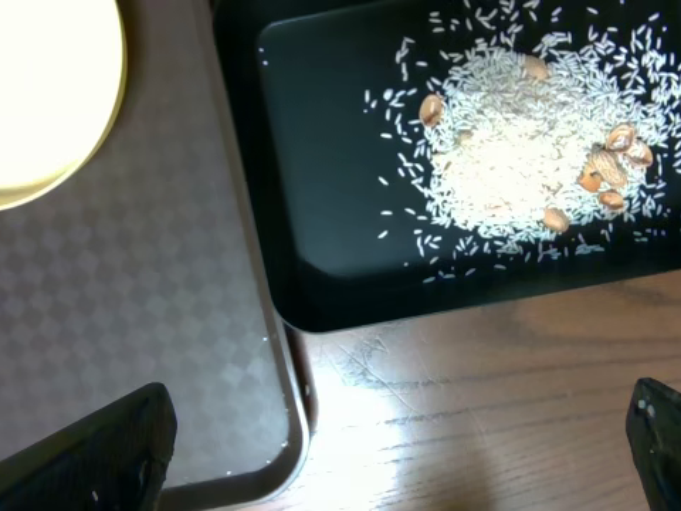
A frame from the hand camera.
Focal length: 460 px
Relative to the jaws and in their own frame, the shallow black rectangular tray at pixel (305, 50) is 0.051 m to the left, 0.068 m up and 0.219 m forward.
